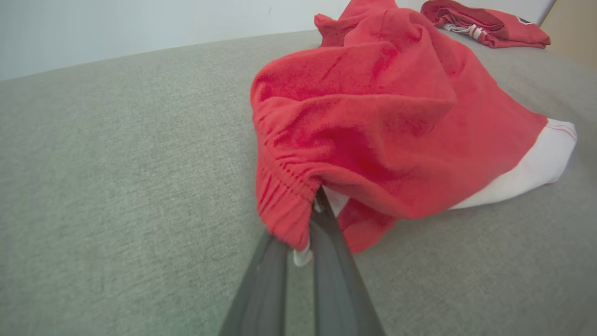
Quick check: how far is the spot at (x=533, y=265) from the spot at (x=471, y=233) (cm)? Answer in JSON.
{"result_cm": 4.2}

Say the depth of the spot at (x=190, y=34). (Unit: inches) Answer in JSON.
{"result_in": 18.3}

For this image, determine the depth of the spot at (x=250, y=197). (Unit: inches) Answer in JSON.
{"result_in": 5.6}

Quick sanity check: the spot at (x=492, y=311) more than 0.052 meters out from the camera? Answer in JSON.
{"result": true}

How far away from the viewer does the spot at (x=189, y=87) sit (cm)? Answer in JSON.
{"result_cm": 21.6}

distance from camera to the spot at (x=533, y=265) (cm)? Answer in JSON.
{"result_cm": 13.1}

